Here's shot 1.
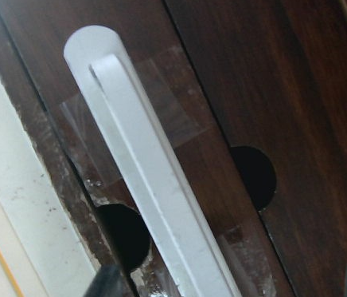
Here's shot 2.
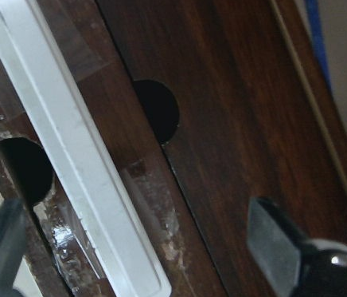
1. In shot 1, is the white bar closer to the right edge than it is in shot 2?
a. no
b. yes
b
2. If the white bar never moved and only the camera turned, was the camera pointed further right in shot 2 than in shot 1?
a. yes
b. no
a
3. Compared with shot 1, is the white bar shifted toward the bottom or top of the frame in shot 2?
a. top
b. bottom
a
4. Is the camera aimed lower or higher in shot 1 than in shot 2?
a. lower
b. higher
b
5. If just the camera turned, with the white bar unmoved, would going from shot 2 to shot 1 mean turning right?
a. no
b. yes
a
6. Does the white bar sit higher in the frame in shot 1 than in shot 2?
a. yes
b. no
b
